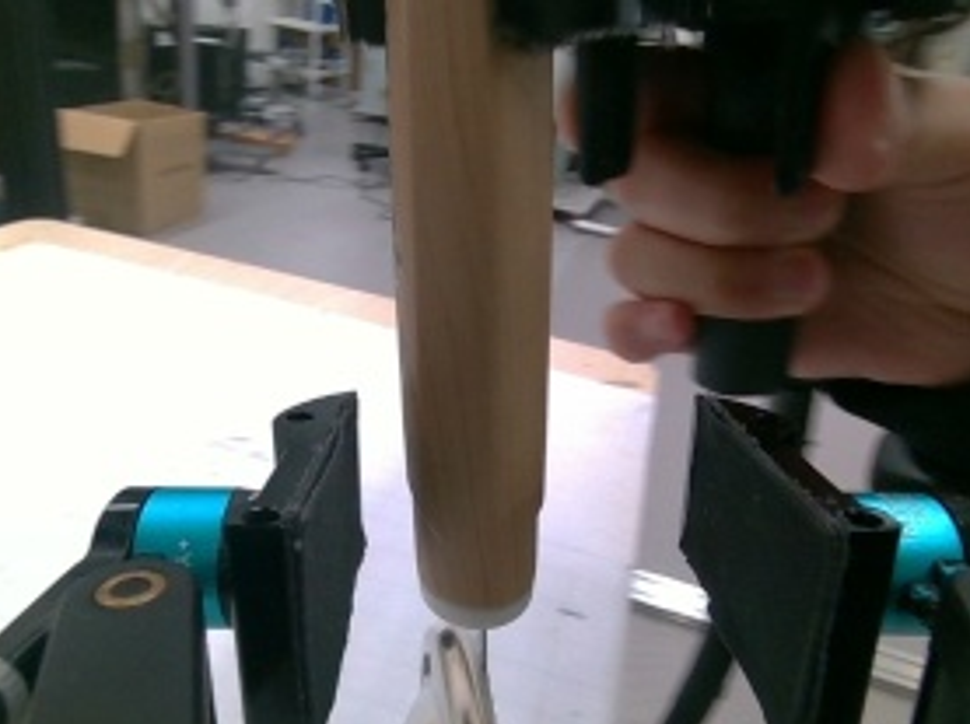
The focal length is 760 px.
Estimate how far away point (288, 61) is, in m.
4.385
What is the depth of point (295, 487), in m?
0.081
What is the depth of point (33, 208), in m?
1.341
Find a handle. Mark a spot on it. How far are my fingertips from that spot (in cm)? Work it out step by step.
Where the fingertips would meet: at (517, 469), depth ≈ 11.4 cm
Handle: at (470, 299), depth ≈ 8.9 cm
Ahead = object depth - fingertip depth = 8.9 - 11.4 = -2.5 cm
Right of the fingertips ≈ -0.7 cm
Down from the fingertips ≈ -2.2 cm
Distance = sqrt(ahead^2 + right^2 + down^2) = sqrt((-2.5)^2 + (-0.7)^2 + (-2.2)^2) = 3.4 cm
